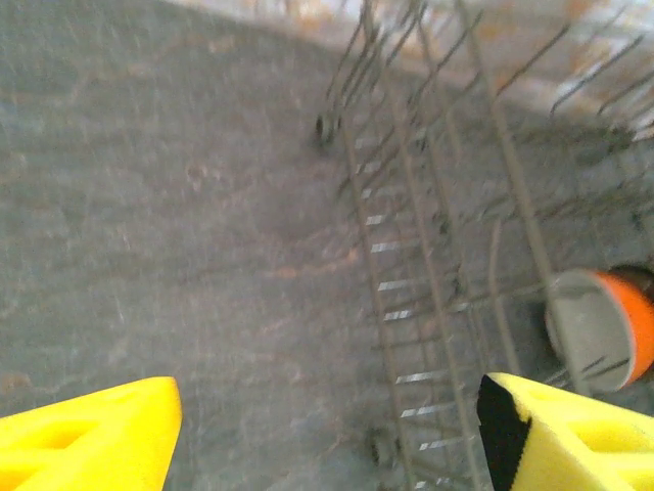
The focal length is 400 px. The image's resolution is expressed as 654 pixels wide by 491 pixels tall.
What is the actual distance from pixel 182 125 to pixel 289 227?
0.16 m

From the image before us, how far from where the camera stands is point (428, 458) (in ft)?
1.27

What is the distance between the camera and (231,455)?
0.34m

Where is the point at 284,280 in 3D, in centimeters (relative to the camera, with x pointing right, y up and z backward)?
(-3.7, -3.4, -40.2)

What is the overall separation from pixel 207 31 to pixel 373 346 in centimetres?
40.6

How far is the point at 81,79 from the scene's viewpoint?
40.5cm

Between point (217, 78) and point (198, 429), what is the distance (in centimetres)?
36.4

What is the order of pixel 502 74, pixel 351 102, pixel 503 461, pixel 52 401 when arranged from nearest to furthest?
pixel 503 461
pixel 52 401
pixel 351 102
pixel 502 74

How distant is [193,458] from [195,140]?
0.30m

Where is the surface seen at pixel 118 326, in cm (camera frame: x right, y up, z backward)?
(-17.6, -6.9, -34.5)

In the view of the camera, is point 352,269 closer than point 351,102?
Yes

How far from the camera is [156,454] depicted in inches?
3.30

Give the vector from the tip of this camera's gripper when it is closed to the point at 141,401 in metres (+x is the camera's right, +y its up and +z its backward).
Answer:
(-0.036, 0.005, 0.016)

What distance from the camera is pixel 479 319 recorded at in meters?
0.45

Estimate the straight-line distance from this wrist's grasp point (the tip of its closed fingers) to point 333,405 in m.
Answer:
0.31

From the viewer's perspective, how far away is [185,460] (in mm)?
328

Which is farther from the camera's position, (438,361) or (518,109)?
(518,109)

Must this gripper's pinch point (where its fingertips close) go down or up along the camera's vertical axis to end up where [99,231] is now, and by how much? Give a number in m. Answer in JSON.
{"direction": "up", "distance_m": 0.048}

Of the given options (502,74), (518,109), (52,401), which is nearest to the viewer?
(52,401)

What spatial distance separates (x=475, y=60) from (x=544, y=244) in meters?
0.26

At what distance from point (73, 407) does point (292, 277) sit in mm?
331

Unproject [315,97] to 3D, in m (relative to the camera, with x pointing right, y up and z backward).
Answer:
(-0.008, 0.180, -0.485)

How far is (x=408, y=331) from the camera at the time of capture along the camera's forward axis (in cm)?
42.4

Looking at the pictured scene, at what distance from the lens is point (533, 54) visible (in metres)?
0.52

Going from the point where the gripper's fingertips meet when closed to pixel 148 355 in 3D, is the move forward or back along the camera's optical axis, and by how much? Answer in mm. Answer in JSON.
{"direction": "forward", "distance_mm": 251}

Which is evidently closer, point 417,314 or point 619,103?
point 417,314

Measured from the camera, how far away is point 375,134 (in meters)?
0.49
